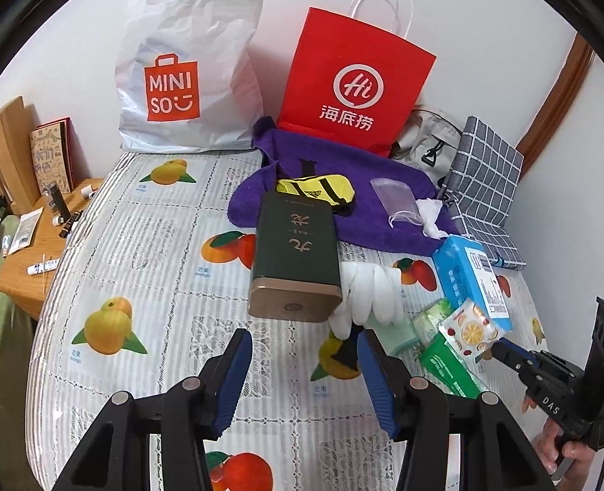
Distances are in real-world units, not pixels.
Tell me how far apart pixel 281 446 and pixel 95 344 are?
203 mm

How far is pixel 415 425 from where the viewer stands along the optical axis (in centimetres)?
5.6

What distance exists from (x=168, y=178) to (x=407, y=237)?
357 millimetres

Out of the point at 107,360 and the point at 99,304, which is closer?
the point at 107,360

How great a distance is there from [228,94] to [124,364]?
341 mm

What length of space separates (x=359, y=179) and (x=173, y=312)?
1.213 ft

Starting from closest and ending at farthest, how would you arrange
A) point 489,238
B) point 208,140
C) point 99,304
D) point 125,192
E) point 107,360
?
point 107,360 < point 99,304 < point 125,192 < point 208,140 < point 489,238

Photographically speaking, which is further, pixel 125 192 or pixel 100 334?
pixel 125 192

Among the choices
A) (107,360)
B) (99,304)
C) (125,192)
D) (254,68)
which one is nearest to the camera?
(107,360)

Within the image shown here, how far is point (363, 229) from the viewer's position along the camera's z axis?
12.49 inches

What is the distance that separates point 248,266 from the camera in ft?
0.911

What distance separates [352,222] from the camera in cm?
31.4

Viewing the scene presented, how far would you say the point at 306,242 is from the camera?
23.7 centimetres

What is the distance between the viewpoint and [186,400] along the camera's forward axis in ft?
0.200

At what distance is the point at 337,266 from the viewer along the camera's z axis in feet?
0.755

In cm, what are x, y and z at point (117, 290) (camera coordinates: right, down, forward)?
(-19.8, 4.3, 21.4)

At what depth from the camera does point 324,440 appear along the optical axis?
0.588 feet

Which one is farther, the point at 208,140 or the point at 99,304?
the point at 208,140

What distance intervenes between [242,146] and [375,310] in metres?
0.327

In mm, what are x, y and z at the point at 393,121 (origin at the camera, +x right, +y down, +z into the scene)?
(168, -235, 409)

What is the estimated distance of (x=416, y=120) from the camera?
438 millimetres

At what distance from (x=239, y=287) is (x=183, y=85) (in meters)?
0.274

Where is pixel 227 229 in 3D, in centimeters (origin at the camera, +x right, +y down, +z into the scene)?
(-9.1, -2.1, 30.0)
